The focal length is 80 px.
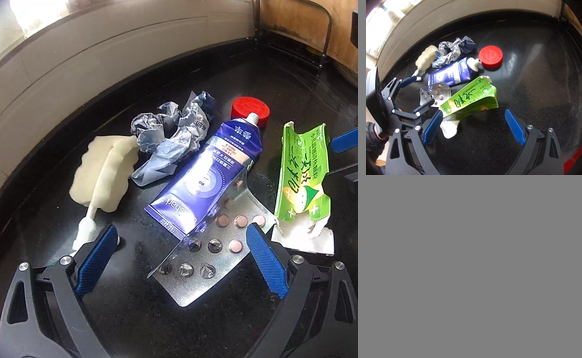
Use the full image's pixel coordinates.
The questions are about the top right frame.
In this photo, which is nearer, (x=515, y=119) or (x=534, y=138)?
(x=534, y=138)

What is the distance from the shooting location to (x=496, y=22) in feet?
0.652

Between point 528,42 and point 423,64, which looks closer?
point 528,42

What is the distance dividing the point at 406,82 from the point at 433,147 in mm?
182

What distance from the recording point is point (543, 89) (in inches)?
4.92

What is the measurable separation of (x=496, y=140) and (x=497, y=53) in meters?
0.168

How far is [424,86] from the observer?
0.208m

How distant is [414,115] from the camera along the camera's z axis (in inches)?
4.55

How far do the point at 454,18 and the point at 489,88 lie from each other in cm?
25.0

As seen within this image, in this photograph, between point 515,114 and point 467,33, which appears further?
point 467,33

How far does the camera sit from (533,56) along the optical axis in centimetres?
14.5

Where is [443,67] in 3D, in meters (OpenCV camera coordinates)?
(-0.076, -0.049, 0.187)

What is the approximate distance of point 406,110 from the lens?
21.4 centimetres

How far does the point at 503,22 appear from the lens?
19.3 centimetres

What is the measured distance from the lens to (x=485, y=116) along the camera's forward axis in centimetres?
14.5

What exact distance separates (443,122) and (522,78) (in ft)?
0.578

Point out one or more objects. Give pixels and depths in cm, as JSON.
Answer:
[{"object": "blister pack", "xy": [433, 94], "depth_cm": 18.8}]

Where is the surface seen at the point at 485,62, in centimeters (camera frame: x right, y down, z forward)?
(2.1, -4.9, 15.3)
